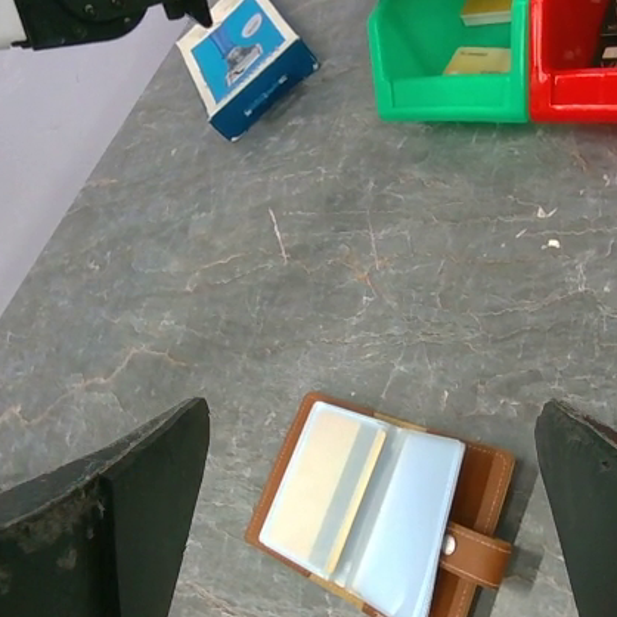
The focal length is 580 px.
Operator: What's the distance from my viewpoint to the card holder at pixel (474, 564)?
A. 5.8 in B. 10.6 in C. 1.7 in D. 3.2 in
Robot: B
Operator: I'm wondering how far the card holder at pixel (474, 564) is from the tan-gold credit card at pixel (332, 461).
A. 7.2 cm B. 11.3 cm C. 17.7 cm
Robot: B
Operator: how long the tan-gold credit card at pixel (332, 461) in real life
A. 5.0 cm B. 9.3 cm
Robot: B
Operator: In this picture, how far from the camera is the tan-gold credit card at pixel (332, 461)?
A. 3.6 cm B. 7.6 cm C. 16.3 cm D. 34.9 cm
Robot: D
